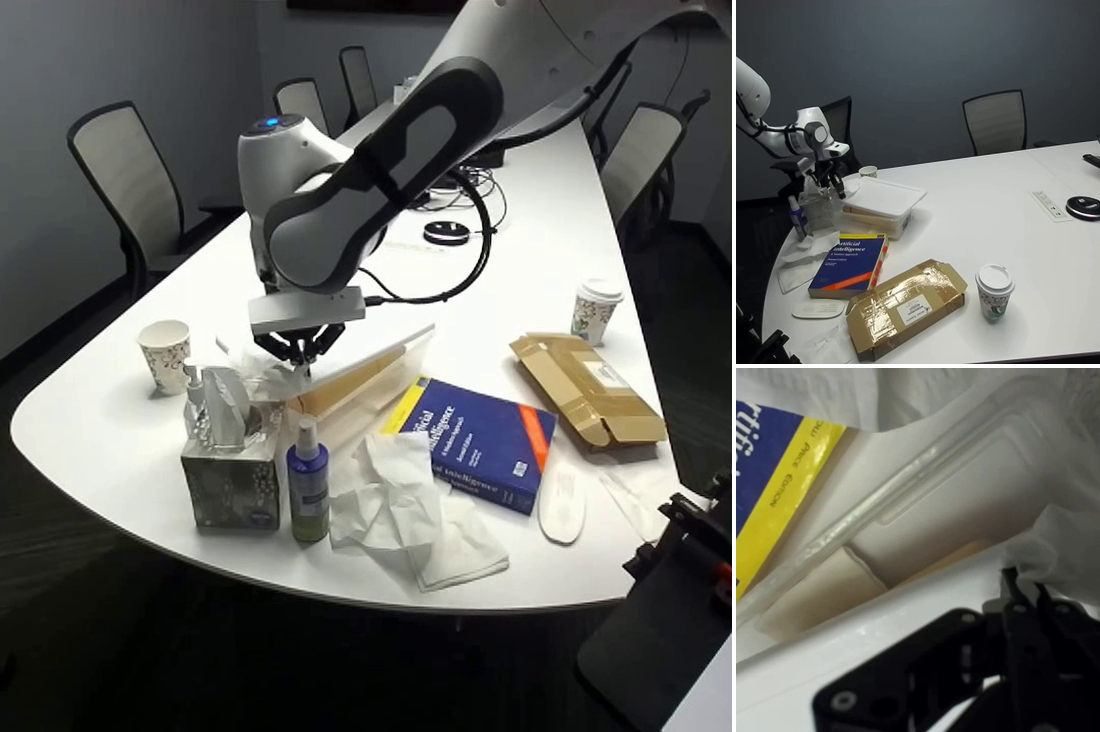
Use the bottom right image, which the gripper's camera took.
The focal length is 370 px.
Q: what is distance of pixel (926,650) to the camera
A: 104 millimetres, roughly.
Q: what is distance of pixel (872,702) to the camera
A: 86 millimetres, roughly.
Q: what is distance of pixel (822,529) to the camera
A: 301 millimetres, roughly.
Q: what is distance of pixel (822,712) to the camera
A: 83 millimetres, roughly.
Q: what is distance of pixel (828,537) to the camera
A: 299 millimetres, roughly.
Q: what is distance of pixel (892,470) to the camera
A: 274 millimetres, roughly.
